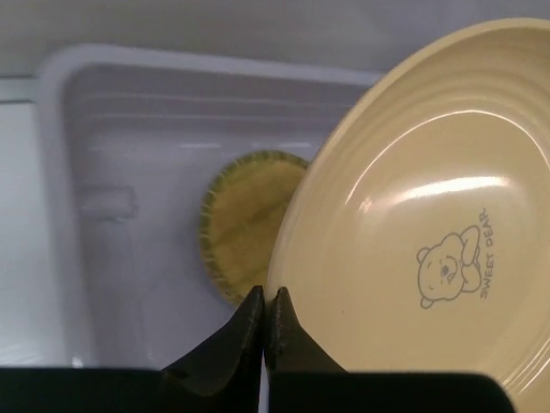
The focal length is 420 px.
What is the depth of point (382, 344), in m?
0.179
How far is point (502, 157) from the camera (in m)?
0.178
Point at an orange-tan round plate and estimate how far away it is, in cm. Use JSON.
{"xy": [454, 237], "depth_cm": 18.2}
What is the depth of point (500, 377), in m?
0.210
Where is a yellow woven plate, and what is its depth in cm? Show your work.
Position in the image: (249, 194)
Edges: (217, 287), (267, 151)
Span in the image = √((267 − 217)² + (287 − 151)²) = 145 px
Real span ≈ 15.7 cm
Distance = focal length × real span ÷ span in the image = 420 × 15.7 ÷ 145 = 45.5 cm
